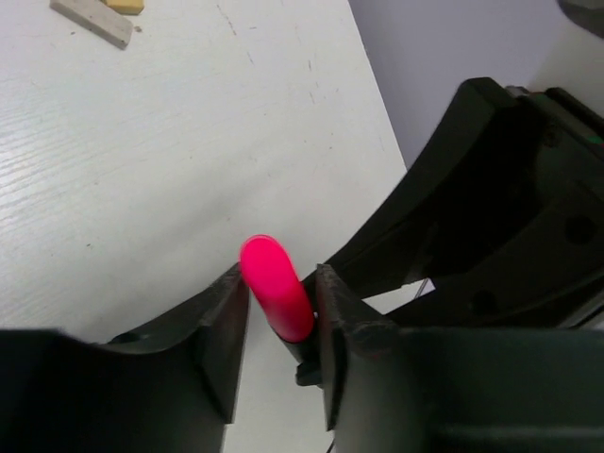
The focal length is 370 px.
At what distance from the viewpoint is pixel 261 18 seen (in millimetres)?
425

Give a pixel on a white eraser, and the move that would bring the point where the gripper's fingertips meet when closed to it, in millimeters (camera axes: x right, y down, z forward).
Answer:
[92, 21], offset (-147, -174, 126)

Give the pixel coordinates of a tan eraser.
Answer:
(125, 5)

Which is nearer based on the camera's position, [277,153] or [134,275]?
[134,275]

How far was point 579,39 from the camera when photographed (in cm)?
11.6

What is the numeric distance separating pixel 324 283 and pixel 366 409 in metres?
0.062

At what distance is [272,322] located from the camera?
12.5cm

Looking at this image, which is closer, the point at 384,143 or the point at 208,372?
the point at 208,372

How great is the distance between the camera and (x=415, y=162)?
14.2 centimetres

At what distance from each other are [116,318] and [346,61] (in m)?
0.471

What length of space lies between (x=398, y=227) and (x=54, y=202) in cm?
23.5

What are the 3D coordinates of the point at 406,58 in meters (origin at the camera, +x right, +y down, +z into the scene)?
(0.189, -0.291, 0.623)

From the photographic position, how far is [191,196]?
0.334 meters

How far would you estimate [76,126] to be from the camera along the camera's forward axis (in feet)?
0.881

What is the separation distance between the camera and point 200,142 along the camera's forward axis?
34.7cm

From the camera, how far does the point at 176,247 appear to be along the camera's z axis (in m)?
0.319

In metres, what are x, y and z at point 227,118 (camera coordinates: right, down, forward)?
(-0.068, -0.113, 0.374)

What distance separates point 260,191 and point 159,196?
4.62 inches

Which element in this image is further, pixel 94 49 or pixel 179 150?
pixel 179 150
